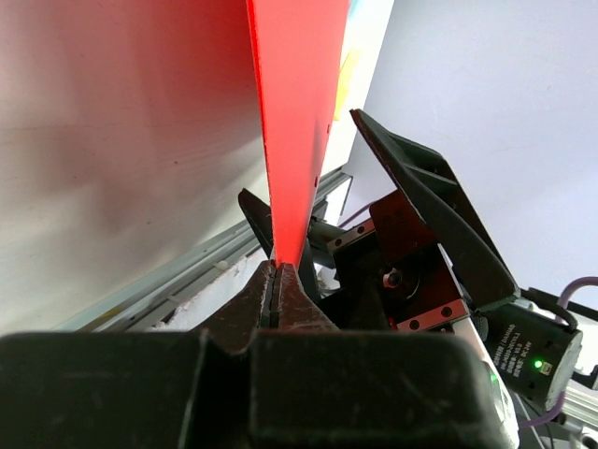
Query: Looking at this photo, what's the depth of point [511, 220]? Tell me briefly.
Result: About 722mm from the camera.
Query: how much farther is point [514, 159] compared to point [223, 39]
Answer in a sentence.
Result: It's 470mm deeper.
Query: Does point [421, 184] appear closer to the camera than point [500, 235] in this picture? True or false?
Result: true
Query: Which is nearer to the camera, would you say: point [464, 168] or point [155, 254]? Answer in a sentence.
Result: Pretty sure it's point [155, 254].
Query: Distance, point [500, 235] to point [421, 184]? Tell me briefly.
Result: 650mm or so.
